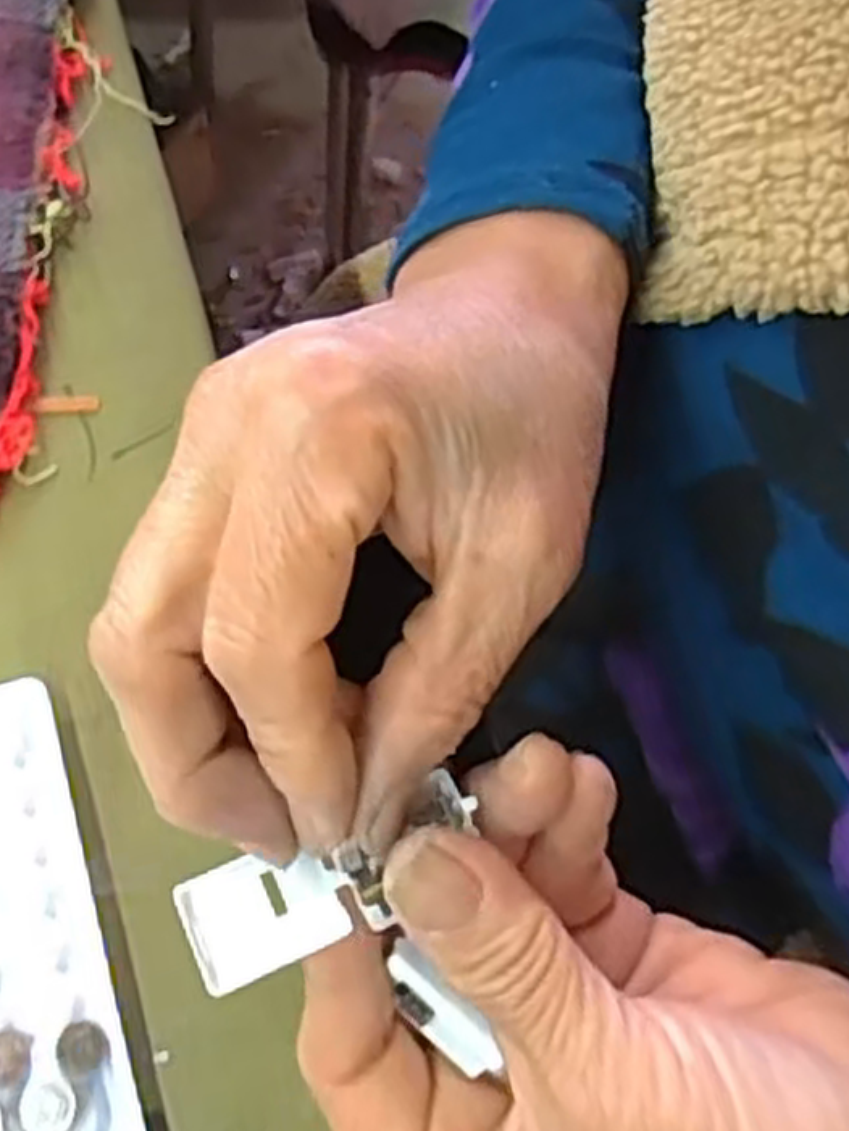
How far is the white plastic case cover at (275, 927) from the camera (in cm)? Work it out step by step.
Opposite edges: (189, 945), (343, 880)
Actual span ≈ 3.0 cm
Span in pixels = √((343 − 189)² + (945 − 880)²) = 167 px
Focal length ≈ 1180 px
Distance from the camera = focal length × actual span / span in pixels = 1180 × 3.0 / 167 = 21.2 cm
